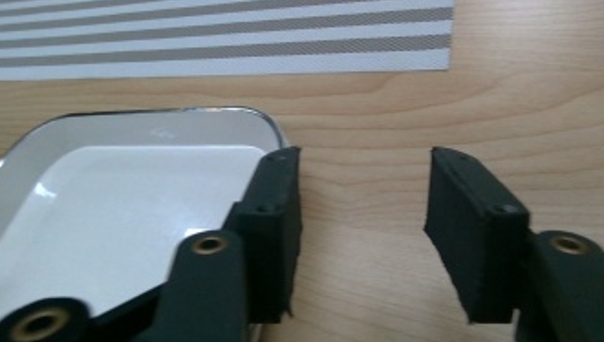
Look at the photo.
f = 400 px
[request] Distance of the spot at pixel (191, 81) from the lens?
[reply] 0.24 m from the camera.
[request] I'm checking: the spot at pixel (454, 81) further than 0.08 m from the camera?
[reply] Yes
[request] From this vantage point, how far off is the spot at pixel (52, 26)?
[reply] Looks like 0.35 m.
[request] Could you estimate how far the spot at pixel (550, 149) is from the camera?
[reply] The camera is 0.15 m from the spot at pixel (550, 149).
